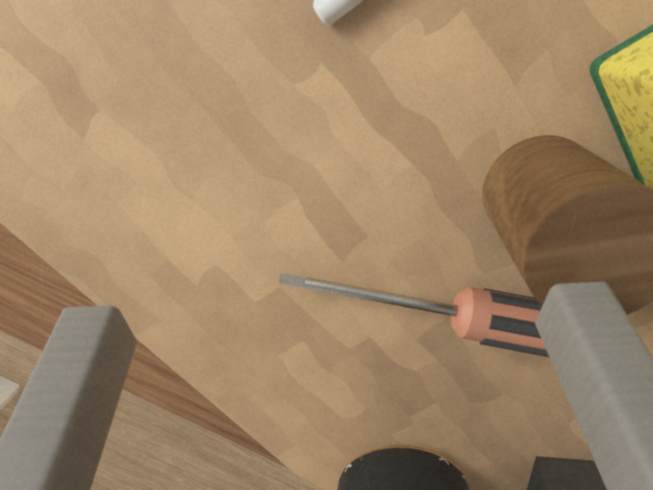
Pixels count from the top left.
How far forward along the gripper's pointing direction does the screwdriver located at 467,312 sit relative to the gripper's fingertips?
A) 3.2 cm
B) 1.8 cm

A

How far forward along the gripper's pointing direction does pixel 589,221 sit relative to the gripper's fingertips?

1.2 cm

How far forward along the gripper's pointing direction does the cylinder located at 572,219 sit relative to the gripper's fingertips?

1.3 cm

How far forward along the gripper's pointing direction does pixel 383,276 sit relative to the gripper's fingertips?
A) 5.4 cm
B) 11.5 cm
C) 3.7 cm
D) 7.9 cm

A

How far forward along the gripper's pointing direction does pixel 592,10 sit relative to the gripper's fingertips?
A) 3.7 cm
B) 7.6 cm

B

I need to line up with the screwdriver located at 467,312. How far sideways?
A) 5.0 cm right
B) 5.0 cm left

A

